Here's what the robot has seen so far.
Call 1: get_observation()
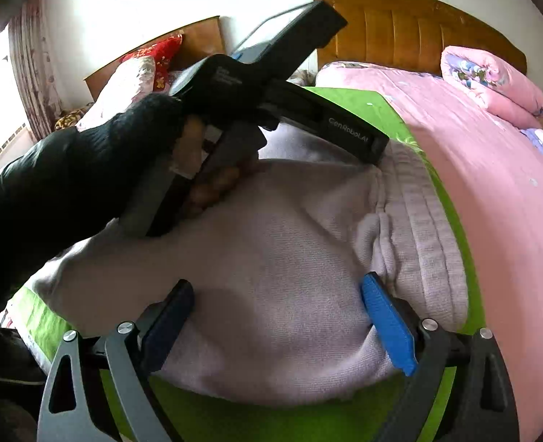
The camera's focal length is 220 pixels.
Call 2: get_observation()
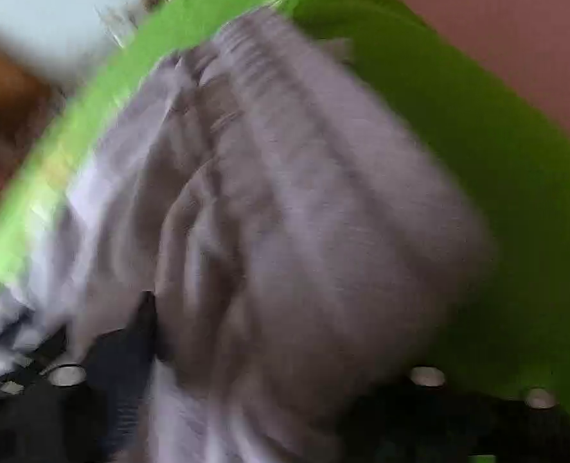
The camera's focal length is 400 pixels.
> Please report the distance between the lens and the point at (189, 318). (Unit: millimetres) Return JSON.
{"value_mm": 103}
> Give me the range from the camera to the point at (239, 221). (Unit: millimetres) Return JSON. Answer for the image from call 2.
{"value_mm": 105}
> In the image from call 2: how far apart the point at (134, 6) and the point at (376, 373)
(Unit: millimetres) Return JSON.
{"value_mm": 1388}
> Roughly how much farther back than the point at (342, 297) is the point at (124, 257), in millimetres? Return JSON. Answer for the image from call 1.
{"value_mm": 27}
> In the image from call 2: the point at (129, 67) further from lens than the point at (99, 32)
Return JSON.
{"value": false}
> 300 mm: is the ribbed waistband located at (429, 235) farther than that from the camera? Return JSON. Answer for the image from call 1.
{"value": false}
